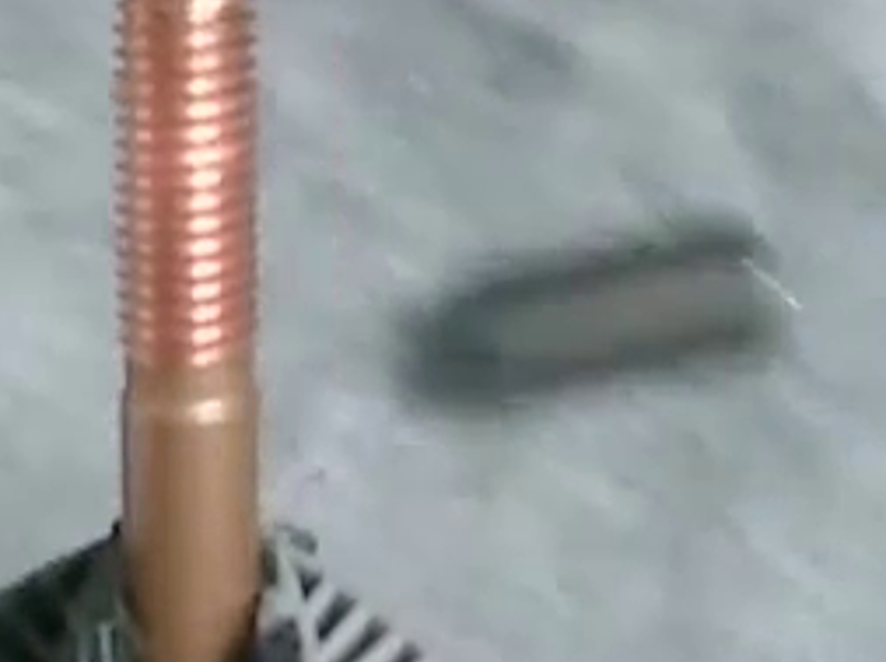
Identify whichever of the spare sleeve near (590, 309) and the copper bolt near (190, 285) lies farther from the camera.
The spare sleeve.

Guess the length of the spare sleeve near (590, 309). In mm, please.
~47 mm.

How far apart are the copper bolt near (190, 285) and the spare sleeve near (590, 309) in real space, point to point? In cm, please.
~11.0 cm.

